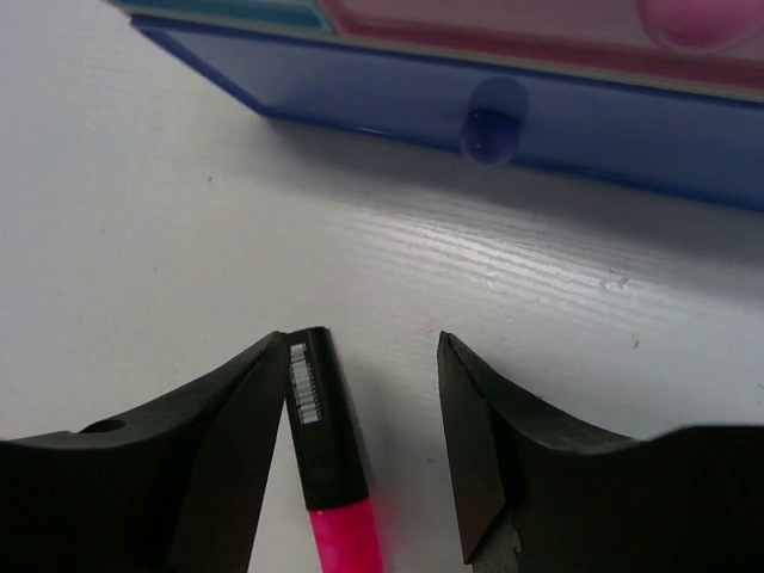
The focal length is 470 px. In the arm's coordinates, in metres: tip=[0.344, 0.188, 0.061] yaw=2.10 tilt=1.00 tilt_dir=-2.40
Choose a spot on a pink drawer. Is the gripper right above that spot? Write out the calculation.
Pink drawer: pixel (568, 36)
Spot straight below the gripper: (402, 341)
Offset right in the image ≈ 0.060 m
Offset up in the image ≈ 0.066 m
Image right, in the arm's axes = (cos(yaw), sin(yaw)) = (cos(2.10), sin(2.10)) = (-0.505, 0.863)
Image up, in the arm's axes = (-sin(yaw), cos(yaw)) = (-0.863, -0.505)
Move = offset right · image right + offset up · image up = 0.060 · (-0.505, 0.863) + 0.066 · (-0.863, -0.505) = (-0.087, 0.018) m
Goal = tip + move = (0.344, 0.188) + (-0.087, 0.018) = (0.257, 0.206) m
Distance to move = √((-0.087)² + 0.018²) = 0.089 m
Lined up (within 0.02 m)? 0.089 ≥ 0.02, so no
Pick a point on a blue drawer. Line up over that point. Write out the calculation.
Blue drawer: pixel (670, 142)
Spot straight below the gripper: (402, 341)
Offset right in the image ≈ 0.088 m
Offset up in the image ≈ 0.056 m
Image right, in the arm's axes = (cos(yaw), sin(yaw)) = (cos(2.10), sin(2.10)) = (-0.505, 0.863)
Image up, in the arm's axes = (-sin(yaw), cos(yaw)) = (-0.863, -0.505)
Move = offset right · image right + offset up · image up = 0.088 · (-0.505, 0.863) + 0.056 · (-0.863, -0.505) = (-0.093, 0.048) m
Goal = tip + move = (0.344, 0.188) + (-0.093, 0.048) = (0.251, 0.236) m
Distance to move = √((-0.093)² + 0.048²) = 0.105 m
Lined up to begin with (within 0.02 m)? 0.105 ≥ 0.02, so no
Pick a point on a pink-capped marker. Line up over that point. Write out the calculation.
Pink-capped marker: pixel (332, 478)
Spot straight below the gripper: (402, 341)
Offset right in the image ≈ -0.026 m
Offset up in the image ≈ -0.054 m
Image right, in the arm's axes = (cos(yaw), sin(yaw)) = (cos(2.10), sin(2.10)) = (-0.505, 0.863)
Image up, in the arm's axes = (-sin(yaw), cos(yaw)) = (-0.863, -0.505)
Move = offset right · image right + offset up · image up = -0.026 · (-0.505, 0.863) + (-0.054) · (-0.863, -0.505) = (0.060, 0.005) m
Goal = tip + move = (0.344, 0.188) + (0.060, 0.005) = (0.404, 0.193) m
Distance to move = √(0.060² + 0.005²) = 0.060 m
Lined up to begin with (within 0.02 m)? 0.060 ≥ 0.02, so no
